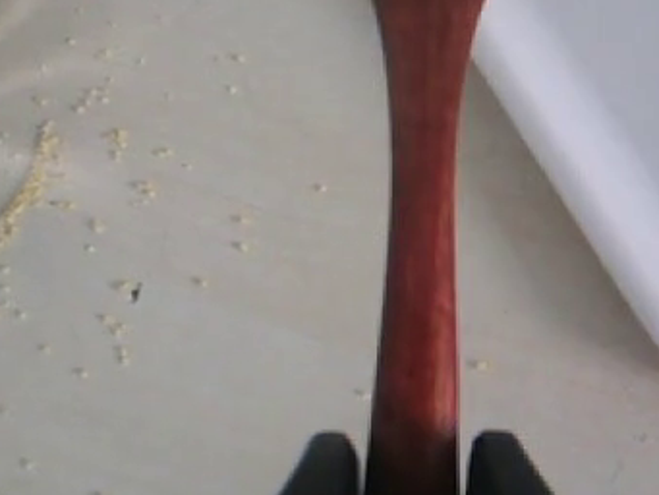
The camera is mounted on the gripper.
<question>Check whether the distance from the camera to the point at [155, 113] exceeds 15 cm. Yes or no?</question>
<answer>yes</answer>
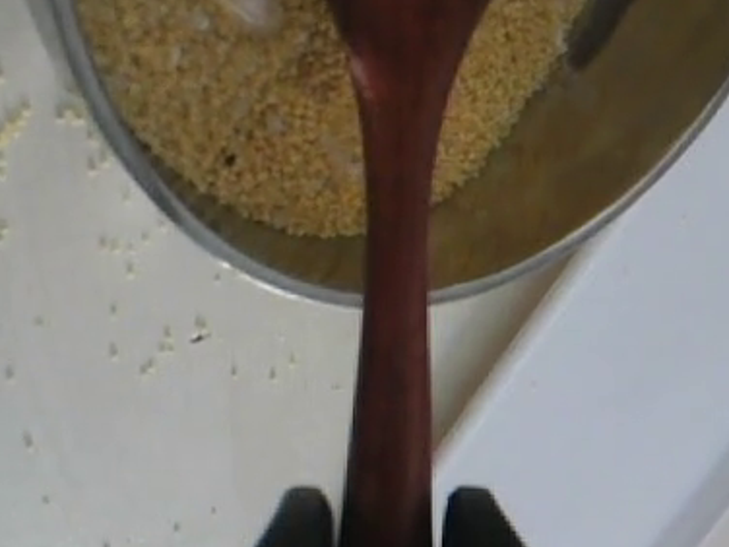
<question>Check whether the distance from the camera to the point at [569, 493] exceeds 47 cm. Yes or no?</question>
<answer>no</answer>
